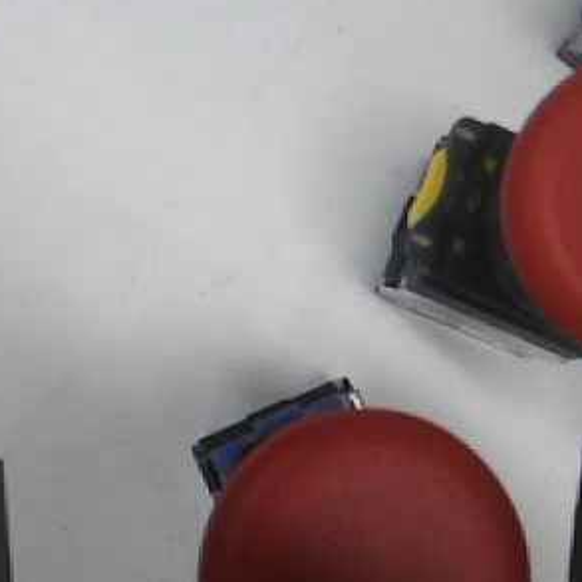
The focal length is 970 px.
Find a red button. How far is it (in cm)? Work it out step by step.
Position in the image: (366, 557)
Endpoints: (199, 581), (527, 581)
Size in the image = 527 - 199 = 328 px
Actual size ≈ 3.7 cm
Depth = focal length × actual size / size in the image = 970 × 3.7 / 328 = 10.9 cm
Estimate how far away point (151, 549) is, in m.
0.181
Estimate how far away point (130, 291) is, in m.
0.183
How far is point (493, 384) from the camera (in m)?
0.190
